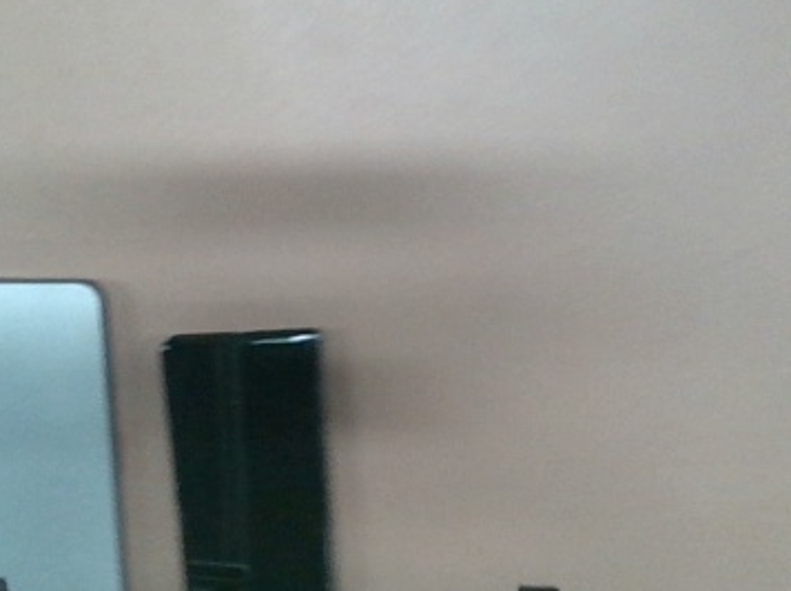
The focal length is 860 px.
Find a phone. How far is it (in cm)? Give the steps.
Location: (251, 490)
Opposite edges: (179, 498), (327, 489)
Apparent size = √((327 − 179)² + (498 − 489)²) = 148 px
Real size ≈ 6.9 cm
Depth = focal length × real size ÷ apparent size = 860 × 6.9 ÷ 148 = 40.1 cm
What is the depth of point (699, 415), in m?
0.387
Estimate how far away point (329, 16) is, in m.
0.354
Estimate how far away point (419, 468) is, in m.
0.397
